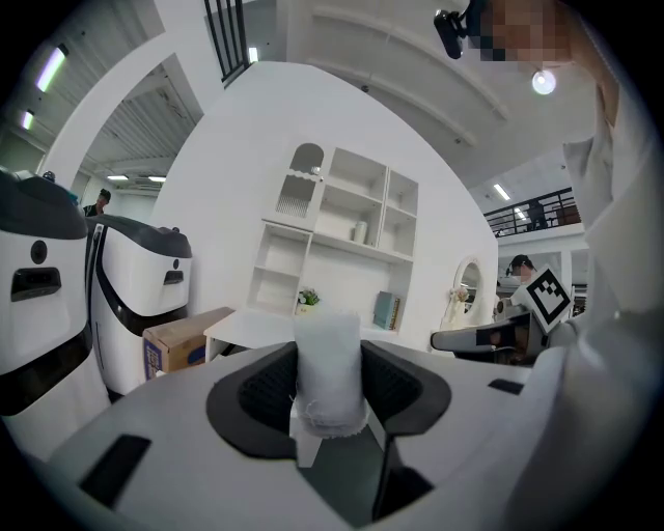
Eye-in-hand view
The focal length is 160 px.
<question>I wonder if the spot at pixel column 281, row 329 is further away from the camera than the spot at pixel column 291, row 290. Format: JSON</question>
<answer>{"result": false}</answer>
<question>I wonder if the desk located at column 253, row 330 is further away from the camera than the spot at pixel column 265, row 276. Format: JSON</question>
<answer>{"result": false}</answer>
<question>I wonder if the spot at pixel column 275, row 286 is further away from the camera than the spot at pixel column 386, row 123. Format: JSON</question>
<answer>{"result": false}</answer>
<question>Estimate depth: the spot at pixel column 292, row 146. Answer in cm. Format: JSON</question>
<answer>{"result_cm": 85.1}</answer>
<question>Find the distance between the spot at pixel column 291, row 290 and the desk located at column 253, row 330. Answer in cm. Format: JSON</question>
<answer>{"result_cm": 50.2}</answer>
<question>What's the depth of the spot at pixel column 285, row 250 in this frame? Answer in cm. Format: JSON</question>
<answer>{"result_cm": 106.6}</answer>
